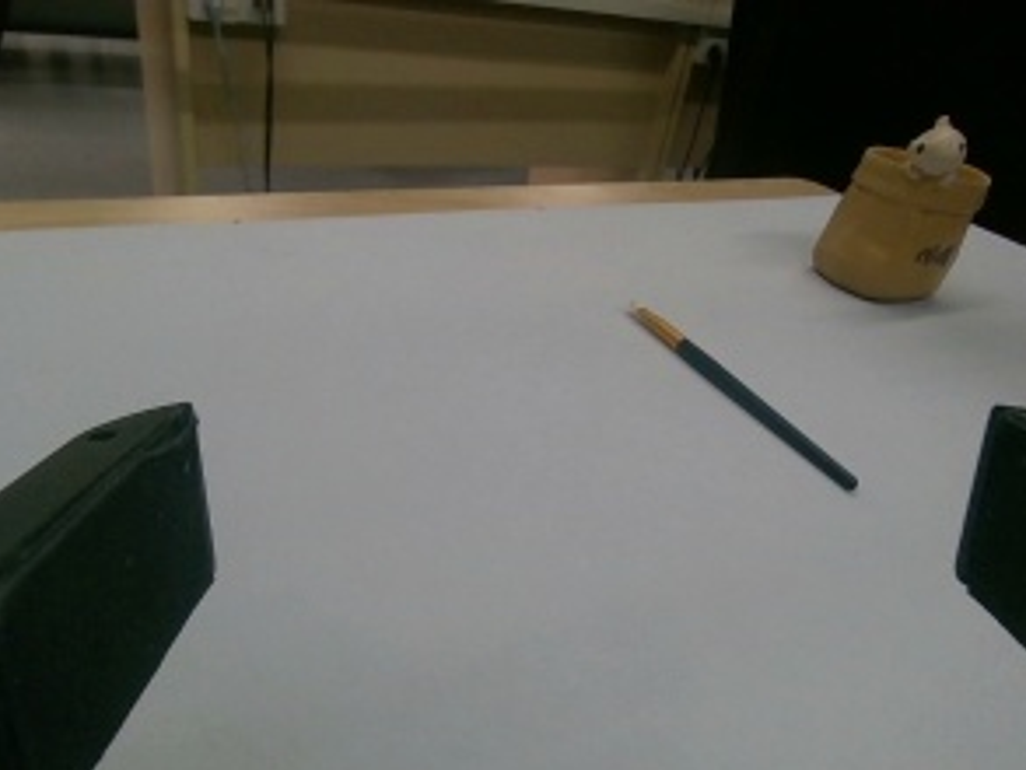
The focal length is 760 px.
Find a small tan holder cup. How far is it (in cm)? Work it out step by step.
Position in the image: (887, 246)
Edge pixels: (863, 297), (922, 178)
Size in pixels = sqrt((922 - 863)**2 + (297 - 178)**2) = 133 px
Real size ~ 7.2 cm
Depth = focal length * real size / size in pixels = 760 * 7.2 / 133 = 41.1 cm
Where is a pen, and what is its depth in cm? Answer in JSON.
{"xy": [646, 316], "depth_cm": 37.9}
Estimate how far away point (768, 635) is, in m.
0.222
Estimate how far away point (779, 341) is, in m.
0.391
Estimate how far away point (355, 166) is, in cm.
166.0
